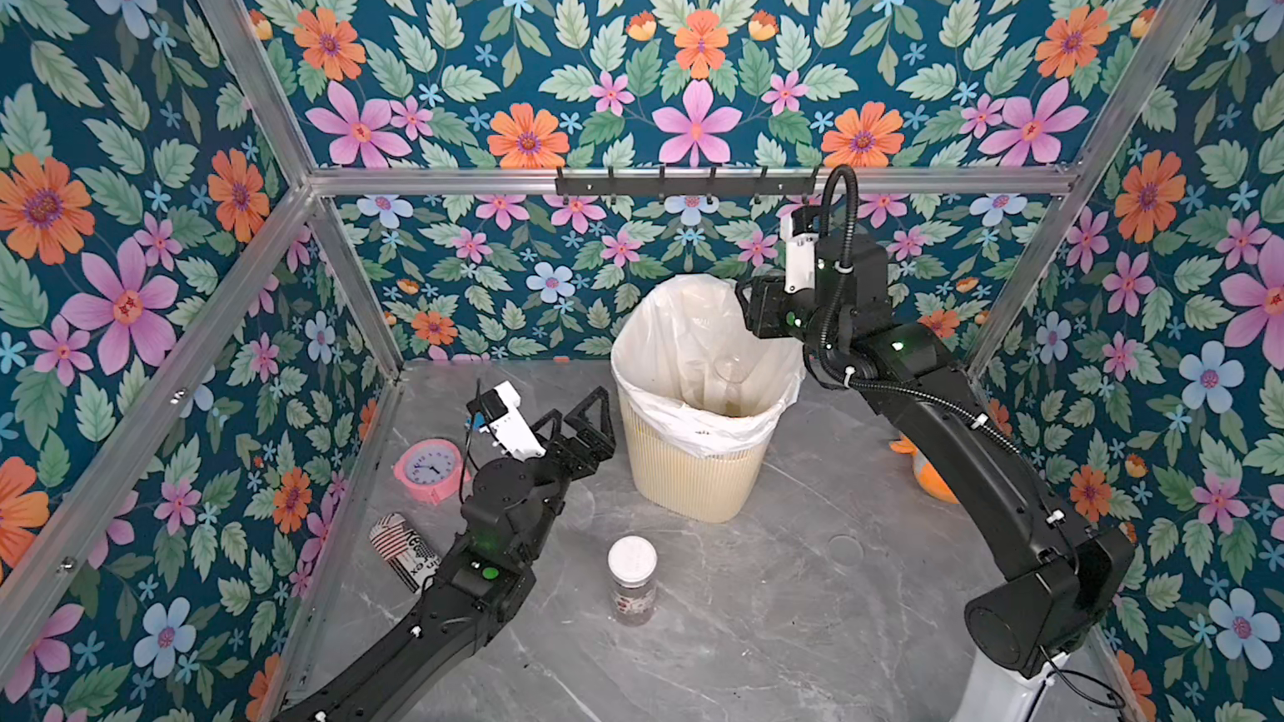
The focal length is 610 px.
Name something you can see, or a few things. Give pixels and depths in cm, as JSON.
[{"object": "black hook rail", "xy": [612, 184], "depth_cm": 94.5}]
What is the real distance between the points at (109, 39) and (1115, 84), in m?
1.237
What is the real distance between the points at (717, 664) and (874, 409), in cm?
47.4
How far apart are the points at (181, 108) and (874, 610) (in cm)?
112.4
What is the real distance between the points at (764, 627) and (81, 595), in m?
0.798
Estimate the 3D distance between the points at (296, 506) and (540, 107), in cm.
71.5
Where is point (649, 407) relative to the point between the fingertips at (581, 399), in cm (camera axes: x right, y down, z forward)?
8.3, 1.0, 2.5
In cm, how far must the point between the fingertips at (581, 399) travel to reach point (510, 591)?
25.4
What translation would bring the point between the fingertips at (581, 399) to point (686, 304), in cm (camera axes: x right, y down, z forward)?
13.9, -15.1, 18.2
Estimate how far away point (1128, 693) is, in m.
0.880
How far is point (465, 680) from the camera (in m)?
0.848
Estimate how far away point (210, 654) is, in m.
0.778
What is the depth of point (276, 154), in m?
0.894
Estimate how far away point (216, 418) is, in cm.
79.1
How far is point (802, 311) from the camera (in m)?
0.656
